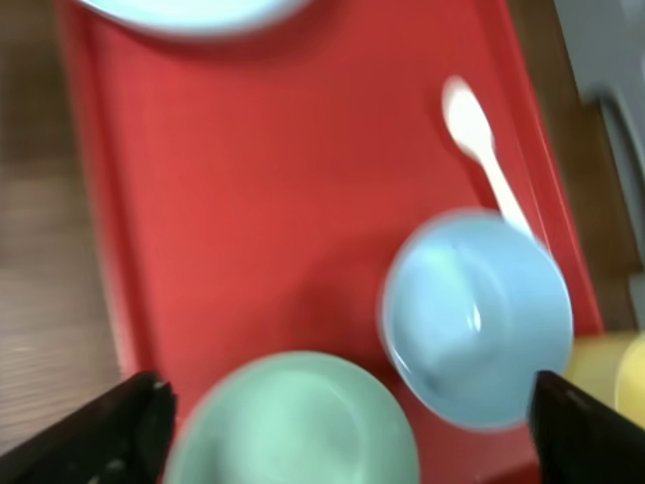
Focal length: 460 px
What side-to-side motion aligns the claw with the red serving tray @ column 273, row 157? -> Estimate: 4.9cm left.
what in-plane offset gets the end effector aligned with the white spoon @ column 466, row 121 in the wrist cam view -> Shift 8.2cm right and 0.2cm up.
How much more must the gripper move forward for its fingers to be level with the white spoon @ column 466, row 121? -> Close to 25.3cm.
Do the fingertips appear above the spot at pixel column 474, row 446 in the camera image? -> Yes.
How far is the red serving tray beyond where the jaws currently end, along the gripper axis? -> I'd say 21.0cm.
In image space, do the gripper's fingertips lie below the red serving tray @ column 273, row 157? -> Yes.
